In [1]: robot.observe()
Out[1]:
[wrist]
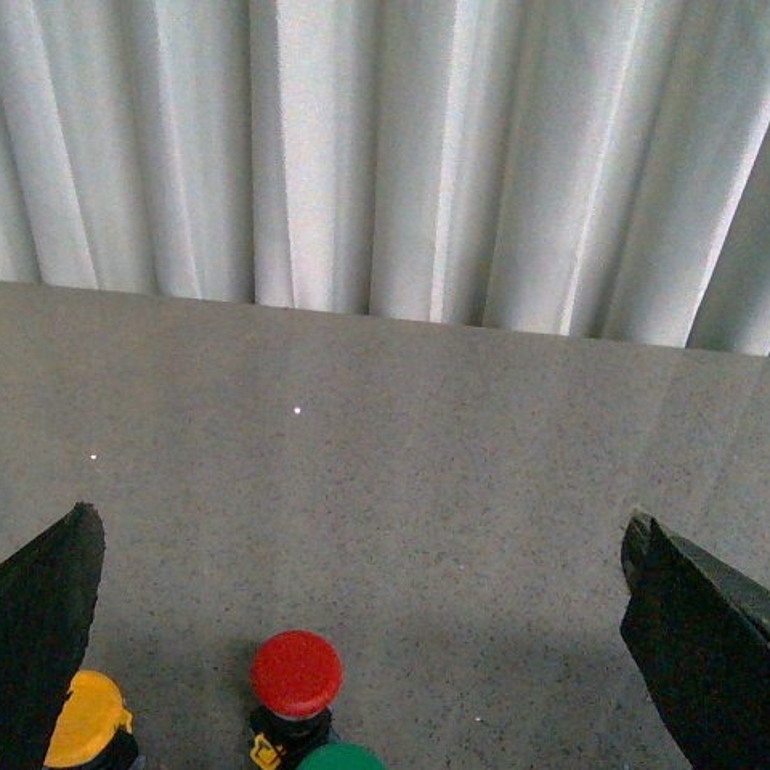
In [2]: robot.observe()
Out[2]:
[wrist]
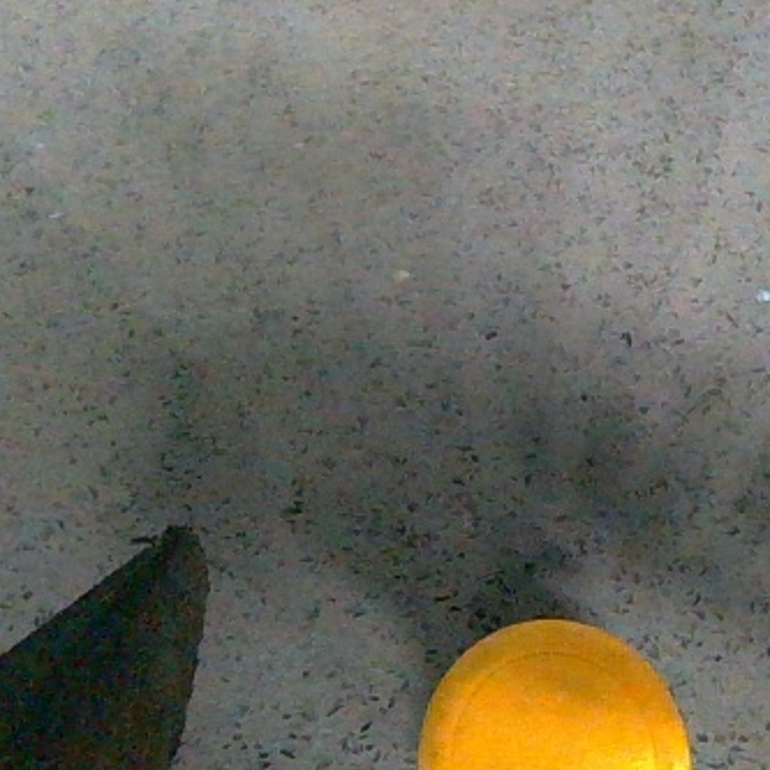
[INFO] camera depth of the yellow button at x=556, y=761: 125 mm
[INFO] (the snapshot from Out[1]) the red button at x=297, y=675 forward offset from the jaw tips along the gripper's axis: 93 mm
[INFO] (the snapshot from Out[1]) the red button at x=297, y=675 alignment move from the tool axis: 10 mm left; 163 mm down
